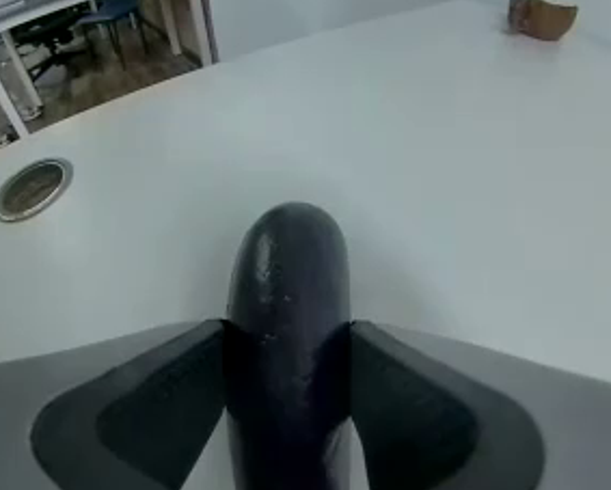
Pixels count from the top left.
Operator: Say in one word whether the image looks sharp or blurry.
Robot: Blurry
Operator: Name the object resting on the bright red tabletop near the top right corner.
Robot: The tabletop is white, not red, and the object near its top right corner is a small brown item.
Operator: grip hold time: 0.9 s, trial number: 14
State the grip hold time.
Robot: 0.9 s
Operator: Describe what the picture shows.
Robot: A gripper with two dark fingers holds a dark, rounded, elongated object like an eggplant over a white tabletop, with a chair and table legs in the background.
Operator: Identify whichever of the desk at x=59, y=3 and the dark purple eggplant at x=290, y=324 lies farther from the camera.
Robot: The desk.
